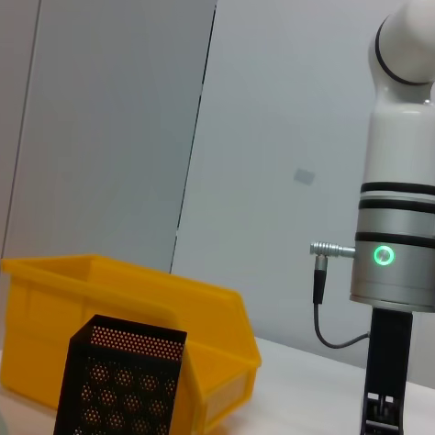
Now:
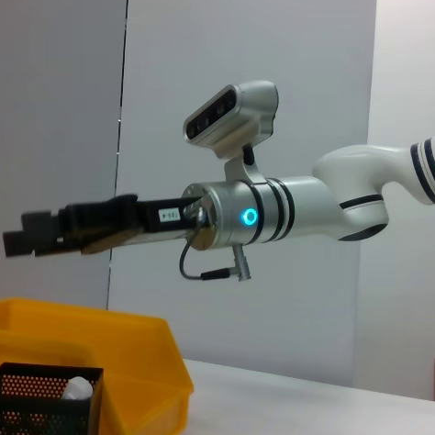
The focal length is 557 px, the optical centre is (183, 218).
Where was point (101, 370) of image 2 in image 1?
[185, 334]
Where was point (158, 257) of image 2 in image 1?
[226, 230]
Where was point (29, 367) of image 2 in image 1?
[118, 322]
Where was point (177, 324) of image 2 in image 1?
hidden
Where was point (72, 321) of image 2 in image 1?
[149, 283]
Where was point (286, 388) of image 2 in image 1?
[344, 374]
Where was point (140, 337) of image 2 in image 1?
[214, 306]
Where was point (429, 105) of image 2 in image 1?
out of view
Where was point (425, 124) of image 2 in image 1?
out of view
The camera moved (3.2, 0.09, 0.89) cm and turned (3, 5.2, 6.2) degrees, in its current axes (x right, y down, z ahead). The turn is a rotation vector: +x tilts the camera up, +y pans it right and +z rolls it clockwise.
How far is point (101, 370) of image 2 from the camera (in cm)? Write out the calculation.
In image 1: (185, 334)
Lens distortion: small
With the camera's turn undone = (185, 334) rotated by (-3, -5.2, -6.2) degrees = (148, 367)
Disparity in x = 148 - 101 = 47 px
Pixels from centre = 148 - 183 = -35 px
Depth = (focal length * move right - pixels from centre * move ahead) / disparity = (557 * 3.2 - (-35) * 0.89) / 47 = (1782.4 - (-31.15)) / 47 = 1813.55 / 47 = 38.6 cm
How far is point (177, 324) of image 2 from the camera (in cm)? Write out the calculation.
In image 1: hidden, so can't triangulate
Depth: about 90.0 cm
